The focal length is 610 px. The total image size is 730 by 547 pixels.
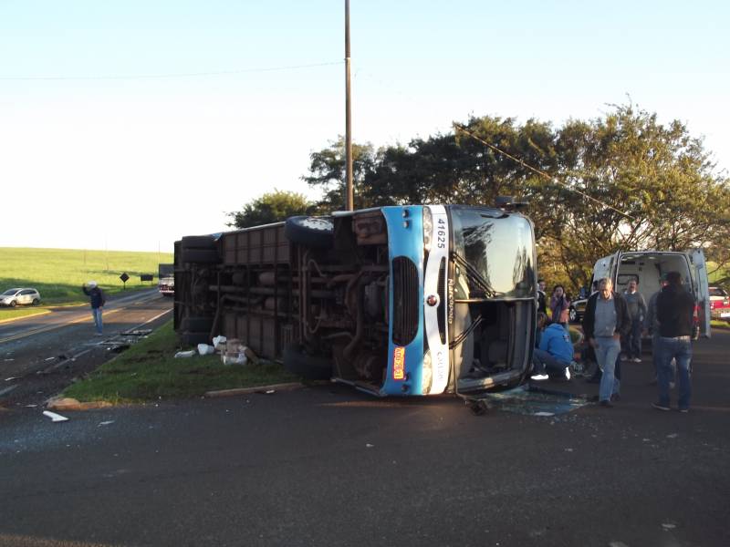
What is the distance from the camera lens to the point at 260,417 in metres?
7.28

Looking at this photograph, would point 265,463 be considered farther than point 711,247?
No

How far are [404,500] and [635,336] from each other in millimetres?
8892

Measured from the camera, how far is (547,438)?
241 inches

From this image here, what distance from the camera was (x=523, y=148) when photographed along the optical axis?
25.9 meters

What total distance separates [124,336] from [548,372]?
1363 centimetres

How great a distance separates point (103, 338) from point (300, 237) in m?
11.9

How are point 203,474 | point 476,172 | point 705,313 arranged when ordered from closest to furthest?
point 203,474
point 705,313
point 476,172

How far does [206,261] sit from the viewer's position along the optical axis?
1320 centimetres

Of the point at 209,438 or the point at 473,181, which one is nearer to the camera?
the point at 209,438

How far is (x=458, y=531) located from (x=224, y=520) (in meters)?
1.58

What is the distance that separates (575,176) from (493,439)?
19.4 meters

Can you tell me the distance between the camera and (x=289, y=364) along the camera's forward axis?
29.3ft

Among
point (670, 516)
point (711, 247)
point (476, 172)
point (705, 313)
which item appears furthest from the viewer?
point (476, 172)

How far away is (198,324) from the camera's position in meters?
13.2

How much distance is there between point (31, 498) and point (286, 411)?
332cm

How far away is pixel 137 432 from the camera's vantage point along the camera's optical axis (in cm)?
667

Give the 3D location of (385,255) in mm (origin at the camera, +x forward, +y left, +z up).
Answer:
(7879, -265, 230)

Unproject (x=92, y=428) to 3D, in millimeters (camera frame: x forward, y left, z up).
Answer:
(6922, 3089, -1754)

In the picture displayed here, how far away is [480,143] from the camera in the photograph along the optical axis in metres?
26.9

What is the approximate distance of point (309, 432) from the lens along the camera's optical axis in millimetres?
6535

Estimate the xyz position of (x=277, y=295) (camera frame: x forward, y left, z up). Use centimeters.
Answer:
(1016, 145, -37)

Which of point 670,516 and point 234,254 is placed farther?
point 234,254
